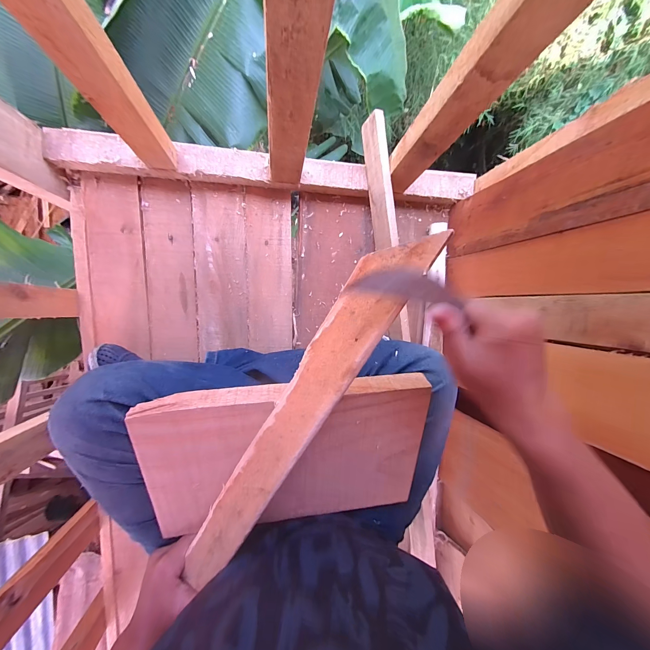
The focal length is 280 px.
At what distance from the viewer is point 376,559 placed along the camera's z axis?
28.8cm

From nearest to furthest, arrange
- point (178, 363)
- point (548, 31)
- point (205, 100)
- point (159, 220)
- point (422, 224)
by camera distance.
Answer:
point (548, 31) → point (178, 363) → point (159, 220) → point (422, 224) → point (205, 100)

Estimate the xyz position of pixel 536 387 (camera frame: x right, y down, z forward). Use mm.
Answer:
(163, 48, 212)

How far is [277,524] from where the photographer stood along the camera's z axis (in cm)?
35.8

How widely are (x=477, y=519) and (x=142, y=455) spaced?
60.0 centimetres

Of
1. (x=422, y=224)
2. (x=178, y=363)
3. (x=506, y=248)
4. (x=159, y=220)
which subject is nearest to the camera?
(x=178, y=363)

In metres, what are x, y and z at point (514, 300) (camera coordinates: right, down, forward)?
(0.294, -0.037, 0.428)

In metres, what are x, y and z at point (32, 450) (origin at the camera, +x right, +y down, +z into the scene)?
(-0.408, 0.175, 0.384)

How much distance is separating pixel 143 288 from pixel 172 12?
37.36 inches

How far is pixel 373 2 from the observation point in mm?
1024

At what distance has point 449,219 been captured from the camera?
1.928ft

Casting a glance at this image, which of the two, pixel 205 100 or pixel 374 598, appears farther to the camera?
pixel 205 100

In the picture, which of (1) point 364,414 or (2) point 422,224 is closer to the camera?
(1) point 364,414

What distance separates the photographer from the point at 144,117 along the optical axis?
34.1 centimetres

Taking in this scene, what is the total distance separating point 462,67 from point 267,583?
54.8 cm

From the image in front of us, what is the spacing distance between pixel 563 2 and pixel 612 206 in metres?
0.197

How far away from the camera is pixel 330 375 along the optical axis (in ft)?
0.762

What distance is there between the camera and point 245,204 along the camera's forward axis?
516 mm

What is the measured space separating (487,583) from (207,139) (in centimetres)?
145.5

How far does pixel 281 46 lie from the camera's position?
0.796 feet

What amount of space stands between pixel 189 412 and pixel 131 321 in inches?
12.79

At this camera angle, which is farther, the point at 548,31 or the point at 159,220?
the point at 159,220

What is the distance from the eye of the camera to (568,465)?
0.215 meters
